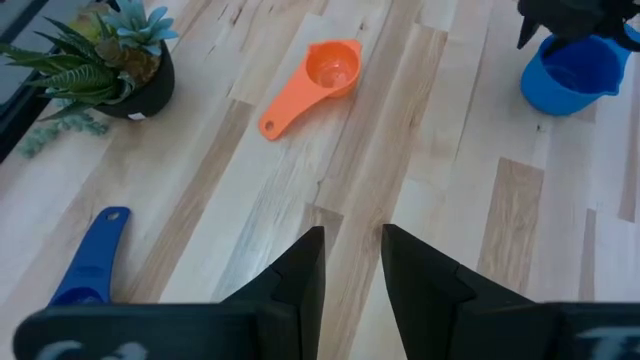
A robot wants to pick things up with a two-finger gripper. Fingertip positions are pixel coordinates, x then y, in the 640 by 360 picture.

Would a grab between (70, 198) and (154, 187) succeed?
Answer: No

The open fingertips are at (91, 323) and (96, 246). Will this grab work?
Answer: No

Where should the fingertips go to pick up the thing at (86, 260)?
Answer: [[56, 263], [147, 254]]

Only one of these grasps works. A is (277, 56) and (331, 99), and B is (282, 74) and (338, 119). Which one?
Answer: B

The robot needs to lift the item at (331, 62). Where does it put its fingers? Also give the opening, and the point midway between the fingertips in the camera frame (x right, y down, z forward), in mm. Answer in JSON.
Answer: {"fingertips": [[284, 74], [338, 118]], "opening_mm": 84, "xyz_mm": [-14, -97, 359]}

